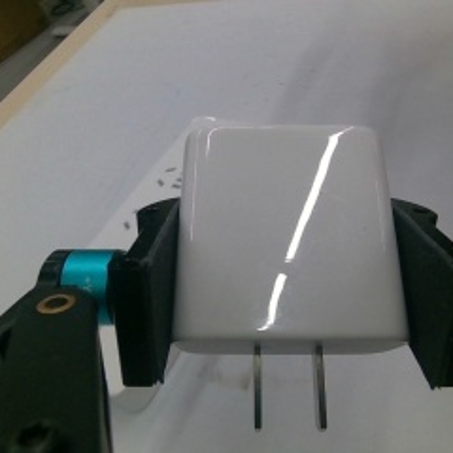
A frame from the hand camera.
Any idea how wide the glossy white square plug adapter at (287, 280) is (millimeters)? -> I'd estimate 50 mm.
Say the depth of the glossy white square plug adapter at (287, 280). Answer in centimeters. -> 9.0 cm from the camera.
